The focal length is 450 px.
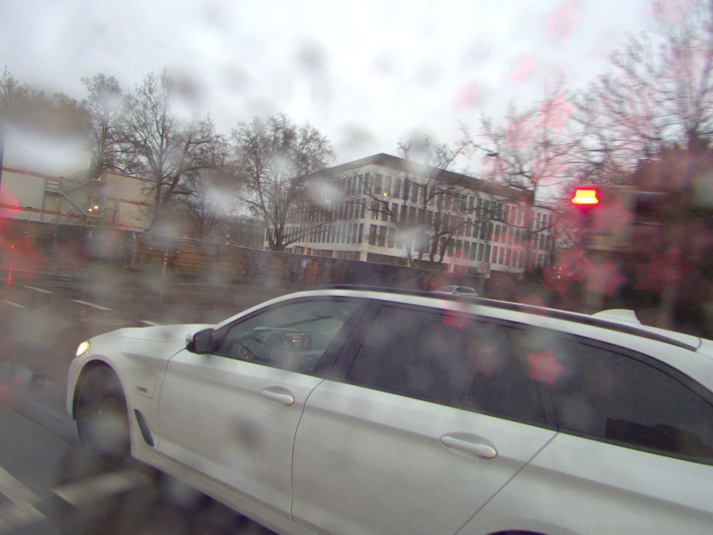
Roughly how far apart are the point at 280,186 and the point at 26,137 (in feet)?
104

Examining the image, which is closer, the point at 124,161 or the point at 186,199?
the point at 186,199

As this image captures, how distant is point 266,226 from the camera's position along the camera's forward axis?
61.8 metres

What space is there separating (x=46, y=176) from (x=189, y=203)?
757 inches

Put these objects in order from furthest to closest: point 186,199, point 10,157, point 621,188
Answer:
1. point 10,157
2. point 186,199
3. point 621,188

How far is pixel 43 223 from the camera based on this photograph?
101 ft

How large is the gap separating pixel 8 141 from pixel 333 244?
50.2 m

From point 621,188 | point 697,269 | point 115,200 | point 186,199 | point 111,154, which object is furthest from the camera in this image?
point 111,154

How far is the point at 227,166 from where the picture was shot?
27213mm

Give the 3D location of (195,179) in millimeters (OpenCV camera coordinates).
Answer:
(-10202, -5306, 28420)

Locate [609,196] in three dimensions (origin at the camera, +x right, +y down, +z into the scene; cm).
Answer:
(327, -88, 609)

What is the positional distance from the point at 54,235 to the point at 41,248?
4.10 feet

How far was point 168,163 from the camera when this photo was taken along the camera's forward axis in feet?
82.0

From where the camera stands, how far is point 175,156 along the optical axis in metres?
24.2

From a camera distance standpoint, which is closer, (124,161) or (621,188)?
(621,188)

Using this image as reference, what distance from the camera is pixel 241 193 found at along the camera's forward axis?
58102 millimetres

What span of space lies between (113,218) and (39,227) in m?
18.7

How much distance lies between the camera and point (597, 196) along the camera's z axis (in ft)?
20.0

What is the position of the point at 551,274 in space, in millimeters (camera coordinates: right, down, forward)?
(9672, 372, 23137)

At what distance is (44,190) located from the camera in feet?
121

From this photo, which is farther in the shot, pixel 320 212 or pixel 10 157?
pixel 10 157

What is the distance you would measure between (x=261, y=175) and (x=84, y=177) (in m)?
18.3
